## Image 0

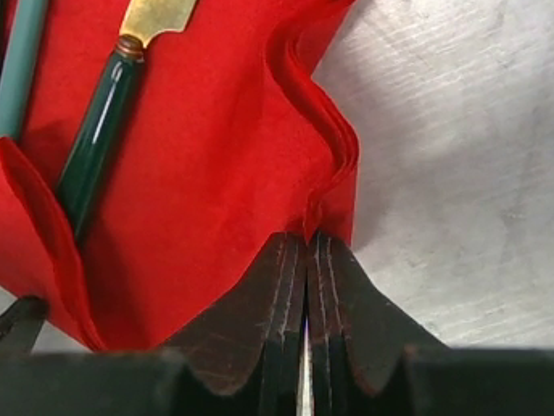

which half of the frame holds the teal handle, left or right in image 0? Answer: Left
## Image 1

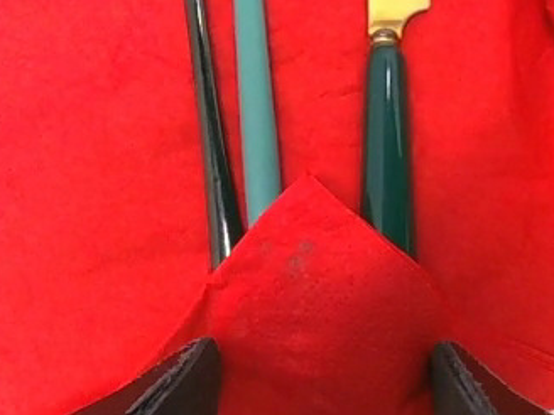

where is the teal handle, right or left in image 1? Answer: Right
